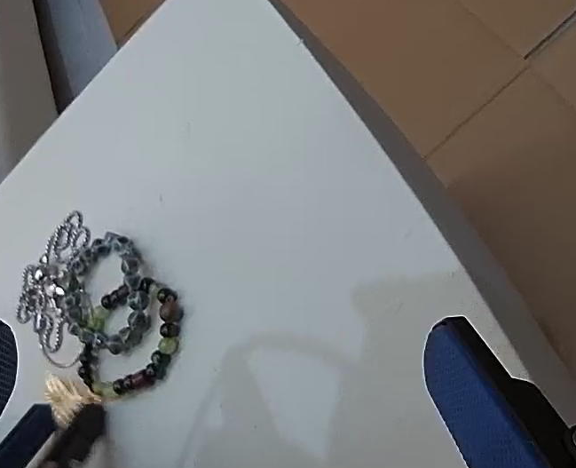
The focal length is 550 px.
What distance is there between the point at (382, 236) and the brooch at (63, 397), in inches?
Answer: Roughly 7.5 inches.
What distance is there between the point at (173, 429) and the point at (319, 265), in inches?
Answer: Roughly 3.9 inches.
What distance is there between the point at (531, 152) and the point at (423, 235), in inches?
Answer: Roughly 19.2 inches.
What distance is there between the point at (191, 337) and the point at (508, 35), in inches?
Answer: Roughly 24.1 inches.
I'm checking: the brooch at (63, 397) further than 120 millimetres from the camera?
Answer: yes
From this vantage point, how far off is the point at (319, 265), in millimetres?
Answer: The camera is 212 millimetres from the point at (319, 265).
